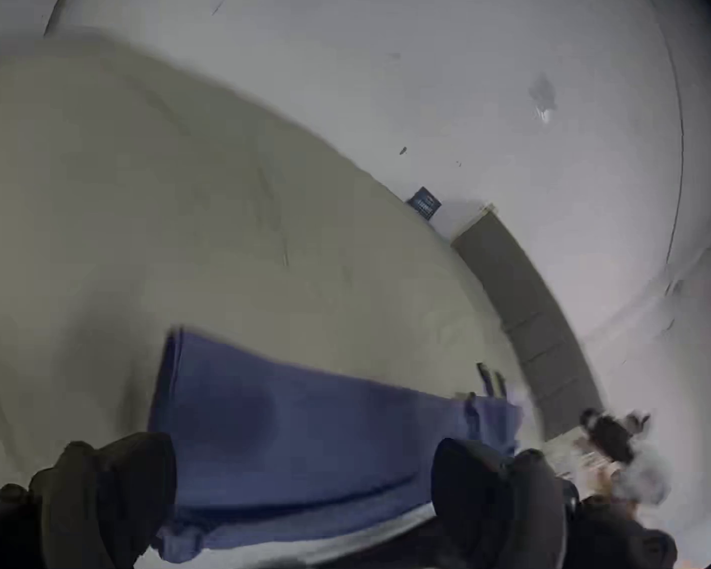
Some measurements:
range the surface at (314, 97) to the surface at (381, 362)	40.7 in
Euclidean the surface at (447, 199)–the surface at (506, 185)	14.9 in
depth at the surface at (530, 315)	43.4 in
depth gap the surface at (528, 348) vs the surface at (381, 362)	27.5 in
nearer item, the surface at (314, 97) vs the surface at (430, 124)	the surface at (314, 97)
